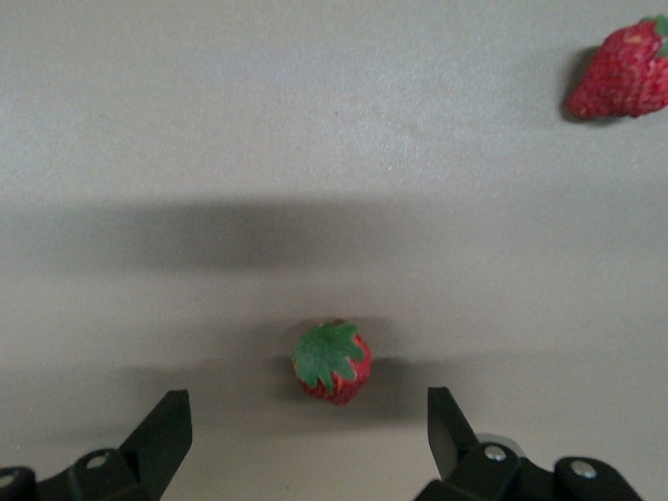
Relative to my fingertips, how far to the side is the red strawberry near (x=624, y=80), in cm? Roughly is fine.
Right 11 cm
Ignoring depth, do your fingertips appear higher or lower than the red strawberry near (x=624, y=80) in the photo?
Lower
